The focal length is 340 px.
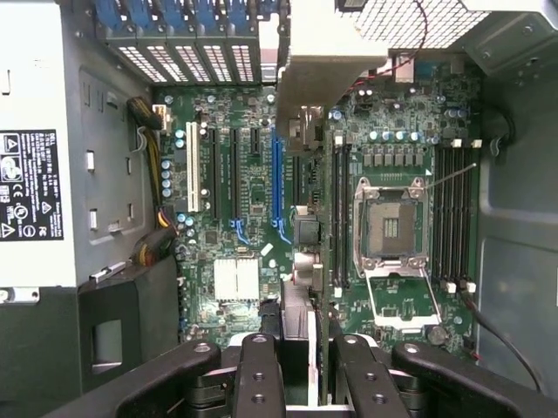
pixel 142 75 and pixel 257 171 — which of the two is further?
pixel 257 171

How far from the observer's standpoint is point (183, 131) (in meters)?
0.335

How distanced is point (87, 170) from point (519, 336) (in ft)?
1.219

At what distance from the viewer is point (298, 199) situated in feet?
1.132

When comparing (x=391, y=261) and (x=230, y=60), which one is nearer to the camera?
(x=230, y=60)

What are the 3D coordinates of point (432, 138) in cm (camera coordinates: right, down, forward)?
(15.5, -7.6, 34.4)

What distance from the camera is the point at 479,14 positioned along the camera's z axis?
0.785ft

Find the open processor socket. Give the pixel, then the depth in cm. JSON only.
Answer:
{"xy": [388, 222], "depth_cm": 34.9}

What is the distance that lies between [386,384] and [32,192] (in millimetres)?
212

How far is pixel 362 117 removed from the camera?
0.342m

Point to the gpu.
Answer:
(305, 252)

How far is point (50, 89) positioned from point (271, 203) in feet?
0.673

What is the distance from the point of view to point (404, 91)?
1.117 ft

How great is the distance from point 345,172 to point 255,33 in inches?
6.37

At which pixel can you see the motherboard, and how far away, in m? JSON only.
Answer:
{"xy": [245, 217], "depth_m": 0.347}

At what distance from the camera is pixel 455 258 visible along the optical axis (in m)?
0.352

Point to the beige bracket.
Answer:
[318,70]

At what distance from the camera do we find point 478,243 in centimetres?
35.2

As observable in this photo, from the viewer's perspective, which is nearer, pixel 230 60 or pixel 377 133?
pixel 230 60

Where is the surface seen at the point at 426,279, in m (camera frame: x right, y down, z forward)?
(0.149, 0.067, 0.343)

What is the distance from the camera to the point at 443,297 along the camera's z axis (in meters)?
0.356
